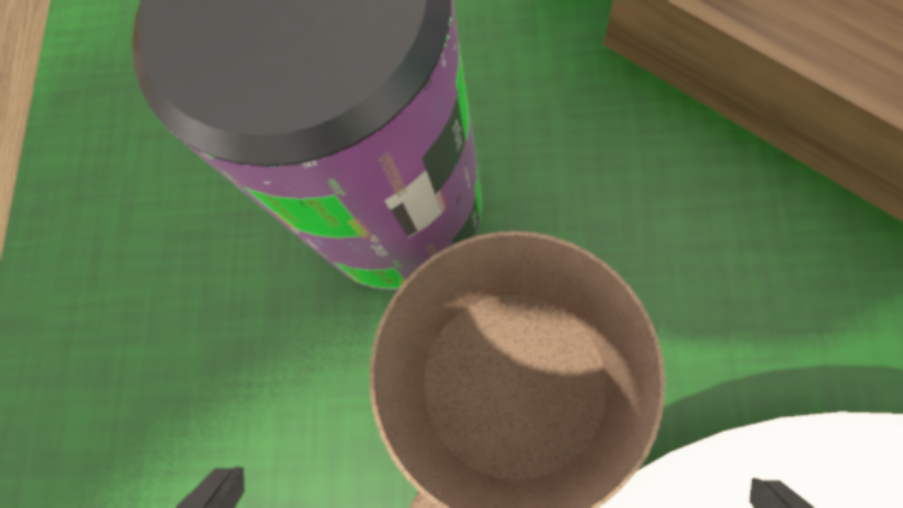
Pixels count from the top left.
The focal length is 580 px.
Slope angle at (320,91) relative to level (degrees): 0°
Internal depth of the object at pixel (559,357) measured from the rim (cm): 6 cm
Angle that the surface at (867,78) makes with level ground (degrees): 0°
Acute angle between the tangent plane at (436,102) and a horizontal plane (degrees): 90°
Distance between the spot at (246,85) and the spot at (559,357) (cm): 14 cm
